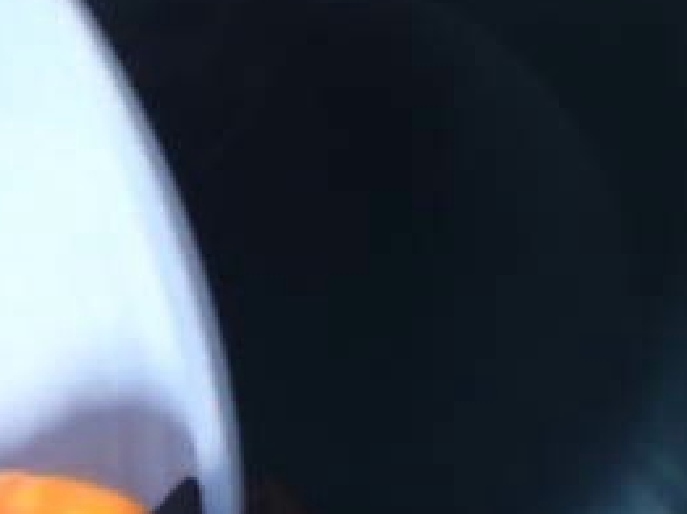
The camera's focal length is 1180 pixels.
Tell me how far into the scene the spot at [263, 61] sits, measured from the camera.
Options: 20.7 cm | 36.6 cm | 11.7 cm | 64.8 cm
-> 20.7 cm
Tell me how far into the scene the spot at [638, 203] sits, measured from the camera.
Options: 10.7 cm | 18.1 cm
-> 18.1 cm
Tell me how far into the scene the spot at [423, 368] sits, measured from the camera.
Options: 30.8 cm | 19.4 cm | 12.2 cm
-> 19.4 cm
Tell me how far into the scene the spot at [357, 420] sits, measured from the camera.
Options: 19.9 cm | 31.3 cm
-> 19.9 cm
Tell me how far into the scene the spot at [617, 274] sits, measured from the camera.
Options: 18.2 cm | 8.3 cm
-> 18.2 cm
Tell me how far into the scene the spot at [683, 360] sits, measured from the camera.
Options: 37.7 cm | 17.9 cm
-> 17.9 cm
